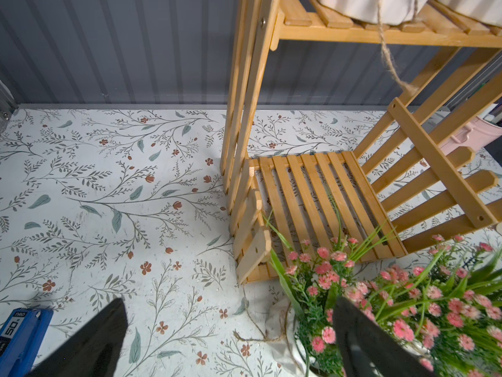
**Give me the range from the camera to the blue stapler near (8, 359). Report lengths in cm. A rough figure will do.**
22

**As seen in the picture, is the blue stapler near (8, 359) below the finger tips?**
yes

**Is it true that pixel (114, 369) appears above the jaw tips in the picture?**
no

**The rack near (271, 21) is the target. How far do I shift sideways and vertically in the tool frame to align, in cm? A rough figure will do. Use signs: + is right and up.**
3, 12

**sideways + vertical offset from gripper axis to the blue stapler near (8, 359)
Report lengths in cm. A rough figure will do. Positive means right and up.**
-23, -16

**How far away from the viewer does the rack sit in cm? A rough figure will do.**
14

